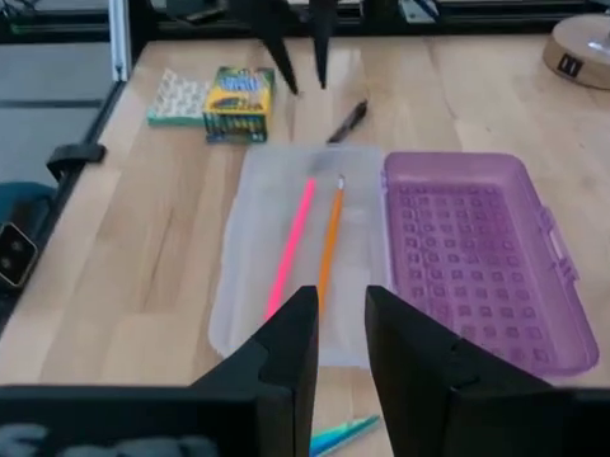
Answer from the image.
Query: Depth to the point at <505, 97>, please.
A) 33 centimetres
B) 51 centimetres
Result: B
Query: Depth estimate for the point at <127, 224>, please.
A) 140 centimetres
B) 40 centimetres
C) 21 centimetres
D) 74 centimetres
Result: B
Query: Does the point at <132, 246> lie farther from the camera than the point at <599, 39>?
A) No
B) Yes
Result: A
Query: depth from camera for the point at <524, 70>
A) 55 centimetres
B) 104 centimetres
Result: A
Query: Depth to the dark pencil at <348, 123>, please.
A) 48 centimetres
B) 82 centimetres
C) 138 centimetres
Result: A
